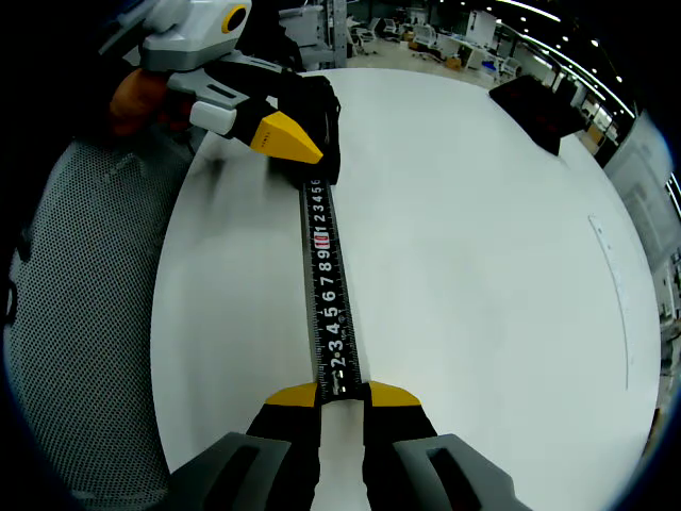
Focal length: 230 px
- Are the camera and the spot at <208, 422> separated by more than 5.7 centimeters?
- Yep.
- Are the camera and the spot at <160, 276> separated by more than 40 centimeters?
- Nope.
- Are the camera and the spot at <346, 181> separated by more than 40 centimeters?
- Nope.
